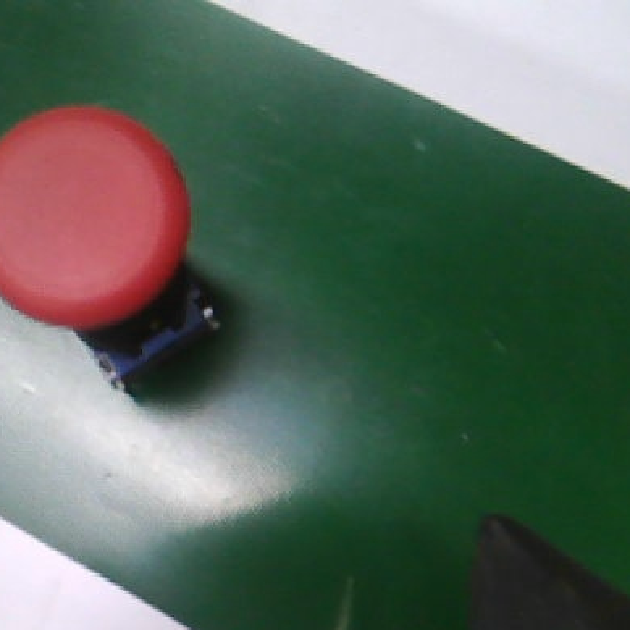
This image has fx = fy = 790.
Determine the left-right offset of the red button at <78, 197> from the fingertips. Report lengths in m. Answer in JSON. Positive means right. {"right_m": -0.023}
Should the arm shift up or down, in the image from its camera, to be aimed at the red button at <78, 197>? Answer in JSON. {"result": "up"}
